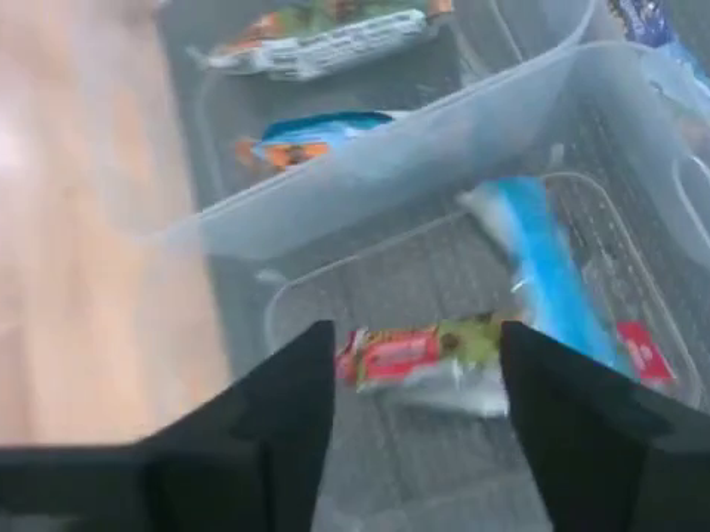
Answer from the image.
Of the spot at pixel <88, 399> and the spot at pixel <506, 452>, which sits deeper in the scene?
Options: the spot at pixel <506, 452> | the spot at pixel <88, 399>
the spot at pixel <88, 399>
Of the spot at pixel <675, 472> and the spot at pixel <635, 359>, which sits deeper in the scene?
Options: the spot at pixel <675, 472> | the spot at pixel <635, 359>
the spot at pixel <635, 359>
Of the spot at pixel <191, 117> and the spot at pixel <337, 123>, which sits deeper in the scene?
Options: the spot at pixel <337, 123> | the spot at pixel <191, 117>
the spot at pixel <191, 117>
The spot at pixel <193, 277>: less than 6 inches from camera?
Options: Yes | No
No
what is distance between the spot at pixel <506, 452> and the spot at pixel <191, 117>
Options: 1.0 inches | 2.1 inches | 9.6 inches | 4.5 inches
9.6 inches
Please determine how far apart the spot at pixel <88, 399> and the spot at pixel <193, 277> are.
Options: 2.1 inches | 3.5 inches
3.5 inches
